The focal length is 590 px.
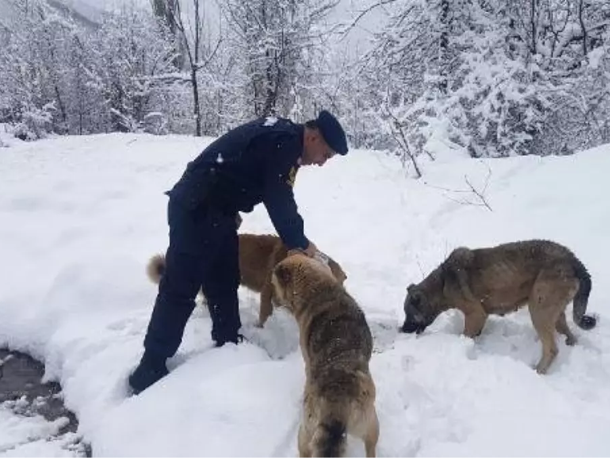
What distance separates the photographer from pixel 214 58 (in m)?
21.5

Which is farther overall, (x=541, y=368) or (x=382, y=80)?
(x=382, y=80)

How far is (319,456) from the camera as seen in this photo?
2.87 meters

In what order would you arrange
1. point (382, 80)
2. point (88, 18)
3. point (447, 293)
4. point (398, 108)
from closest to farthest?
point (447, 293)
point (398, 108)
point (382, 80)
point (88, 18)

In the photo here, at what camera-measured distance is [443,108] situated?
1069cm

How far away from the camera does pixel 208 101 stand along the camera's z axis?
2107cm

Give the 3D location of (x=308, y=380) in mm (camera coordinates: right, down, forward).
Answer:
(20, 882, 3434)

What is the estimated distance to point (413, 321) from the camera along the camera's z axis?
5.04 m

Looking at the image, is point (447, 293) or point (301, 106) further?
point (301, 106)

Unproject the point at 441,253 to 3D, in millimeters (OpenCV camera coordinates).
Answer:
(1484, 269, 6401)

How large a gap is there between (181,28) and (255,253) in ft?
45.3

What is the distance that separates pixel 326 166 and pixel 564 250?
6.37 metres

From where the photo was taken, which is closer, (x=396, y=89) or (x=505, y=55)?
(x=505, y=55)

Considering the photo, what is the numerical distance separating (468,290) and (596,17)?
840 centimetres

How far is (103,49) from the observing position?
841 inches

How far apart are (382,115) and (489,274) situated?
7.62m

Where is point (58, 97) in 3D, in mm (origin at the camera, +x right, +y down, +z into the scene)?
(-8801, -4704, 21176)

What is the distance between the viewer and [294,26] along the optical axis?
59.8 ft

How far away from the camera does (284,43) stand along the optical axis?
60.0 feet

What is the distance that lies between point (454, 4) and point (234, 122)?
960 cm

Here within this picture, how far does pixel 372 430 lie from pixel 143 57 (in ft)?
66.0

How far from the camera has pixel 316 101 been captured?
1893cm

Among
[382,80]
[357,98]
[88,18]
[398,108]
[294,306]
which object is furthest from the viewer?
[88,18]
